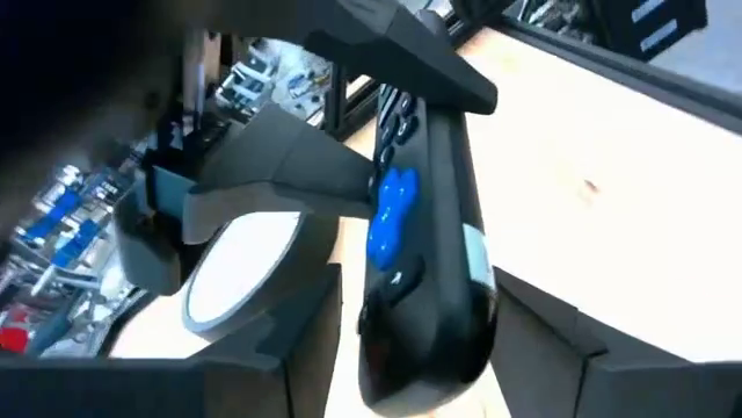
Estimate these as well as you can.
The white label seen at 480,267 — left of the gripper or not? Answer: Nope
